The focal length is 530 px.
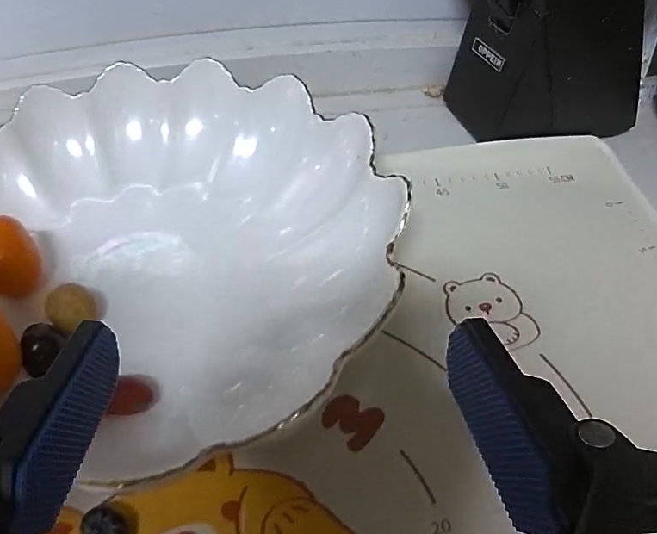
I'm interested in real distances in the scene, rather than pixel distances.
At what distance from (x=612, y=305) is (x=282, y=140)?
0.770ft

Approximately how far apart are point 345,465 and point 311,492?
20mm

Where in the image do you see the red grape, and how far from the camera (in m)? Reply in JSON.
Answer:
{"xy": [133, 394], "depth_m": 0.226}

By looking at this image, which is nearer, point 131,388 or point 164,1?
point 131,388

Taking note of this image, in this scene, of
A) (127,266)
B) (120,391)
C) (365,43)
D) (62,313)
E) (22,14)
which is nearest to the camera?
(120,391)

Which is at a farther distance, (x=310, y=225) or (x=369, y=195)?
(x=310, y=225)

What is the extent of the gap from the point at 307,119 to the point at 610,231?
0.756ft

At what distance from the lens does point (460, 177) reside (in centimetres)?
37.7

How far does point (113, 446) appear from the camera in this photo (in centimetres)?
21.0

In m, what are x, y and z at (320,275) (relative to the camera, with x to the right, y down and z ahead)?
(-0.004, 0.004, 0.285)

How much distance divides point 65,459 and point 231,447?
3.88 inches

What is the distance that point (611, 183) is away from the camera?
38.3 centimetres

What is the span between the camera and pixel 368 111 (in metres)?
0.430

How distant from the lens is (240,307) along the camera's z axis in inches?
11.15

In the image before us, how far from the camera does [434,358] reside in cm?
27.6

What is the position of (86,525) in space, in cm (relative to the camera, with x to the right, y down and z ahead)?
(-9.8, 11.4, 19.0)

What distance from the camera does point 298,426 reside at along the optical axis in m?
0.247

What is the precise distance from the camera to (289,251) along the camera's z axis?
0.304 meters
